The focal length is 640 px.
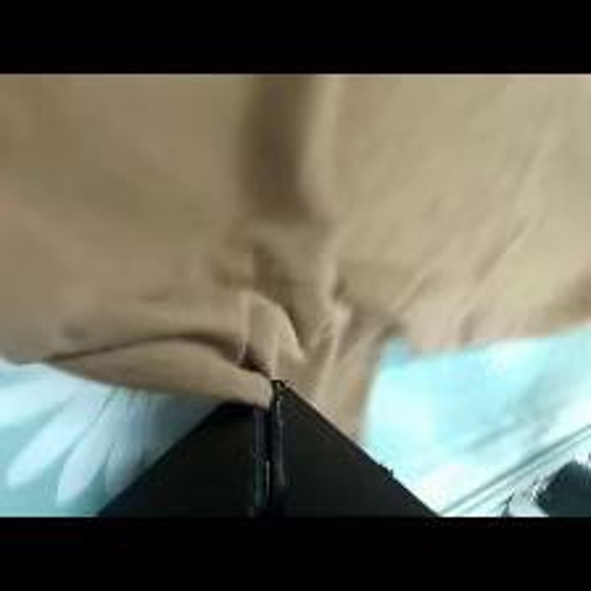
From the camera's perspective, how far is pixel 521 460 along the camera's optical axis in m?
0.561

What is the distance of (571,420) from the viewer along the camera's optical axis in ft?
2.026

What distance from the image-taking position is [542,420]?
21.75 inches

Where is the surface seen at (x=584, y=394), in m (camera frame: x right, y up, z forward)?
(0.297, -0.085, 0.609)

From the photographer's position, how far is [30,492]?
20.2 centimetres

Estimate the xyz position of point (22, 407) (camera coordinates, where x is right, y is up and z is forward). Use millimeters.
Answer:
(-75, -30, 187)

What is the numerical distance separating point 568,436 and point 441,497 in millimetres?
240

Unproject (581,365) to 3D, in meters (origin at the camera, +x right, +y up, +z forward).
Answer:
(0.271, -0.053, 0.561)

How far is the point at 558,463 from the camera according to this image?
63.6 cm

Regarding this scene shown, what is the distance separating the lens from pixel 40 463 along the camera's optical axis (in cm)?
20.1

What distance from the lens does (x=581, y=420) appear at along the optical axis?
643mm

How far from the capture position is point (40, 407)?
0.192 metres

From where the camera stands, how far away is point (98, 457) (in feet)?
0.712

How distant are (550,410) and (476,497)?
10.7cm
